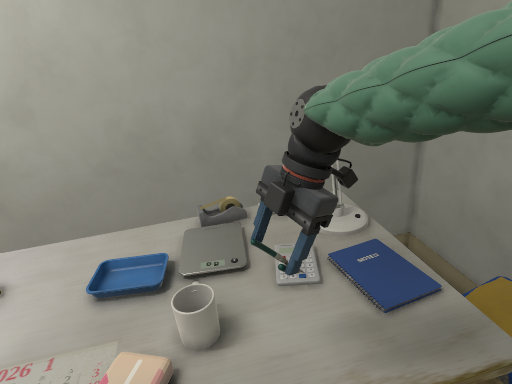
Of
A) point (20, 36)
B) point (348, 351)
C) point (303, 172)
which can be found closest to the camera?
point (303, 172)

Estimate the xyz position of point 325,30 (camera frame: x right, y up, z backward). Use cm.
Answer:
(30.8, 71.6, -148.3)

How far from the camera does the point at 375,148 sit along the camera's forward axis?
177.7 cm

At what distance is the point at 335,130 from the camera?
360mm

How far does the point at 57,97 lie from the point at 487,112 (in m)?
1.511

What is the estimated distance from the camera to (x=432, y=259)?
6.176 ft

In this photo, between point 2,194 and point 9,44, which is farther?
point 2,194

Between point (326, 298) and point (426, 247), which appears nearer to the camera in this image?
point (326, 298)

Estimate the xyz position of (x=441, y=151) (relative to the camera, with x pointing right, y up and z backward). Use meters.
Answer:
(0.933, 0.204, -1.682)

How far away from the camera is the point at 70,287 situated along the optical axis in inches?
32.72

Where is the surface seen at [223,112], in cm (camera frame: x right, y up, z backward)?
(-14.8, 36.2, -152.3)

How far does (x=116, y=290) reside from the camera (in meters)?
0.761

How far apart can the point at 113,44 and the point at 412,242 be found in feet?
6.233

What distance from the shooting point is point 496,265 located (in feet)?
4.851

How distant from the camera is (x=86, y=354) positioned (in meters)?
0.641

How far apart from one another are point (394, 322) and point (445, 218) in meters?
1.315

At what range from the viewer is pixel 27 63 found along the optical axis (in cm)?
128.4

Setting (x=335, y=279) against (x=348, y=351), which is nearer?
(x=348, y=351)

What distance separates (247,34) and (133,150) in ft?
2.325

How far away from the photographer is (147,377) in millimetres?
541

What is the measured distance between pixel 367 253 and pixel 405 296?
0.516 ft

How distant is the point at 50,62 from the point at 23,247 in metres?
0.855

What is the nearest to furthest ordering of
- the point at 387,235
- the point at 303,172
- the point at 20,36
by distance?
the point at 303,172 < the point at 387,235 < the point at 20,36
